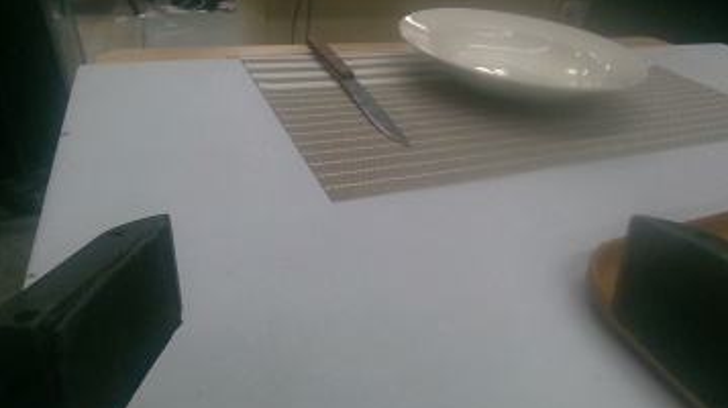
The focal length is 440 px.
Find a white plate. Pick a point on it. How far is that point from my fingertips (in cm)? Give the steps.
Where the fingertips would meet: pixel (388, 230), depth ≈ 11.2 cm
White plate: pixel (525, 56), depth ≈ 43.8 cm
Ahead = object depth - fingertip depth = 43.8 - 11.2 = 32.6 cm
Right of the fingertips ≈ 16.5 cm
Down from the fingertips ≈ -16.8 cm
Distance = sqrt(ahead^2 + right^2 + down^2) = sqrt(32.6^2 + 16.5^2 + (-16.8)^2) = 40.2 cm
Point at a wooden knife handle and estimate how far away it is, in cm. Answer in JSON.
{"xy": [337, 68], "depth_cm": 37.9}
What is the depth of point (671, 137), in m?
0.350
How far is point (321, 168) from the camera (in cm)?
26.3
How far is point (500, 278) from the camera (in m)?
0.202
